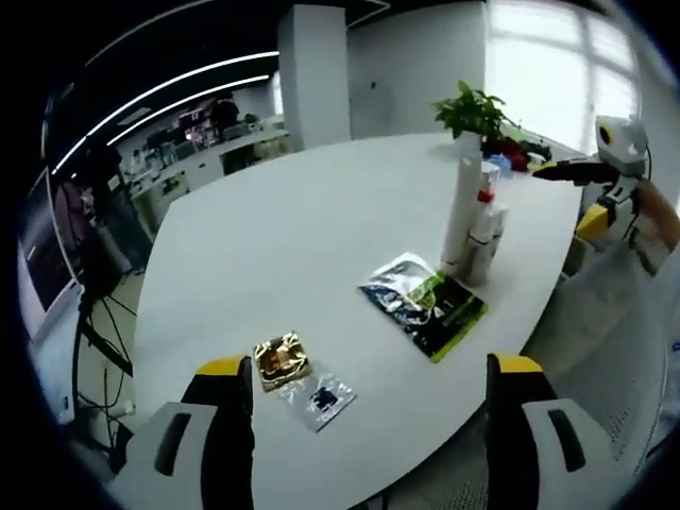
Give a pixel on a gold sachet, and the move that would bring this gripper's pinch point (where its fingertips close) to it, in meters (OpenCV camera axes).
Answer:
(282, 359), offset (-0.090, 0.064, 0.112)

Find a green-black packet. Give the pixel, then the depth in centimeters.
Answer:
[425, 303], 28.8 centimeters

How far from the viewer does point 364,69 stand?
2.29 m

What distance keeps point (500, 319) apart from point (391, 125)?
2.99m

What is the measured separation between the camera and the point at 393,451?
0.15 meters

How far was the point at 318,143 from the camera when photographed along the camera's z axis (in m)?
2.47

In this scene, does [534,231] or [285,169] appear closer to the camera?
[534,231]

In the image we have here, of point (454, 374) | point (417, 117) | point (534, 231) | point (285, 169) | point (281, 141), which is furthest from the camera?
point (281, 141)

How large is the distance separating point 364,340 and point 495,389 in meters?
0.19

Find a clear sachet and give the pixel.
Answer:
(319,398)

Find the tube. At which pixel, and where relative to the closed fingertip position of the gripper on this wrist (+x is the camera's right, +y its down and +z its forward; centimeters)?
[462,207], offset (12.4, -11.5, 12.1)

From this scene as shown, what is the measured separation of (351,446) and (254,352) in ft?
0.53

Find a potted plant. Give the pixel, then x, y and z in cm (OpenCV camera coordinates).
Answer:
(473,112), at (50.9, -68.2, 76.3)

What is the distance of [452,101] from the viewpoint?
2.623 ft

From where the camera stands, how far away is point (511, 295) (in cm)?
28.6

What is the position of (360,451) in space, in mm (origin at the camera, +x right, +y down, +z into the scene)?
(0, 178, 157)

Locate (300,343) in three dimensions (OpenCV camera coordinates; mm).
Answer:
(-74, 98, 253)

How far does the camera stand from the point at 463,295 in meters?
0.29

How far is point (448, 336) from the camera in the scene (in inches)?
9.78

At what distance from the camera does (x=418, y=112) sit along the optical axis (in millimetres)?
2198

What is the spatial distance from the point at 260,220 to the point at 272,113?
5.00m

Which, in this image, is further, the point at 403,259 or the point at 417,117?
the point at 417,117
